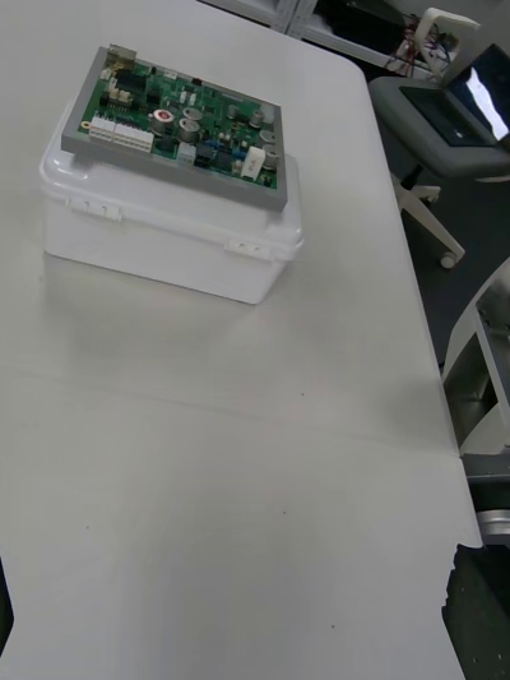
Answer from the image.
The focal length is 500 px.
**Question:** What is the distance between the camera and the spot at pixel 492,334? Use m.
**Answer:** around 0.540 metres

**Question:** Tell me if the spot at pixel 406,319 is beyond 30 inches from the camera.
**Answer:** nope

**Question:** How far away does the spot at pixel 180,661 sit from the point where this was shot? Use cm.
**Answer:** around 34.3 centimetres

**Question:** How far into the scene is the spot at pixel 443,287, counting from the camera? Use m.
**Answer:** around 1.987 metres

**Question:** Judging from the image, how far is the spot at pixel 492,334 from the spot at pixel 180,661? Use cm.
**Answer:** around 43.0 centimetres

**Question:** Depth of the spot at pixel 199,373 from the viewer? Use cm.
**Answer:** around 48.6 centimetres

